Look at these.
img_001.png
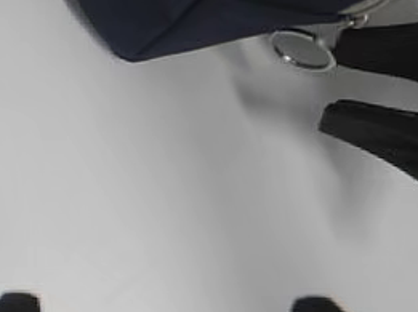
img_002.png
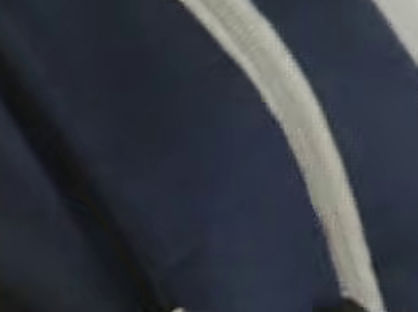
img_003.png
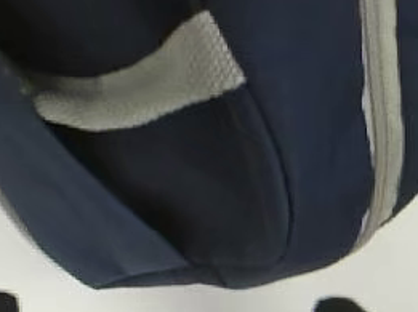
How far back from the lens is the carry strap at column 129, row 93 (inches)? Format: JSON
{"result_in": 9.6}
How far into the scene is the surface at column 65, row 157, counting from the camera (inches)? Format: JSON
{"result_in": 11.0}
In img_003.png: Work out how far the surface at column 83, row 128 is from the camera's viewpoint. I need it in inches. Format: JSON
{"result_in": 10.6}
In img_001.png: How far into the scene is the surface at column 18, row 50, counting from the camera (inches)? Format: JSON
{"result_in": 14.0}
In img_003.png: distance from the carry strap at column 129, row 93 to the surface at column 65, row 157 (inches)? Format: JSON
{"result_in": 1.9}
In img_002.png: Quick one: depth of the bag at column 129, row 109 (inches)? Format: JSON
{"result_in": 7.1}
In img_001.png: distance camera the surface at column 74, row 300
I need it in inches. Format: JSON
{"result_in": 13.6}
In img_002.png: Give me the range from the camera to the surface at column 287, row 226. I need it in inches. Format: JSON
{"result_in": 7.7}
